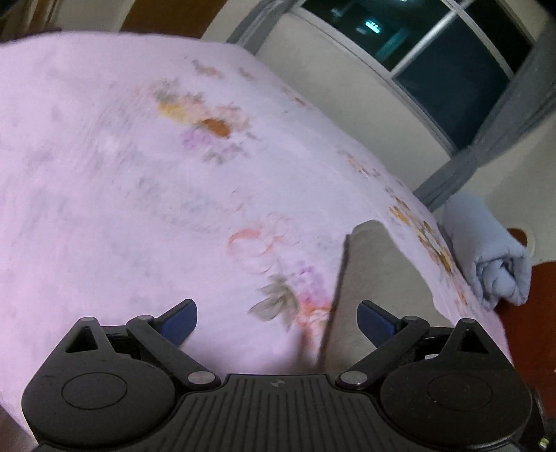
depth reading for the surface at 97,235: 13.8 cm
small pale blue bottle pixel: small pale blue bottle not visible
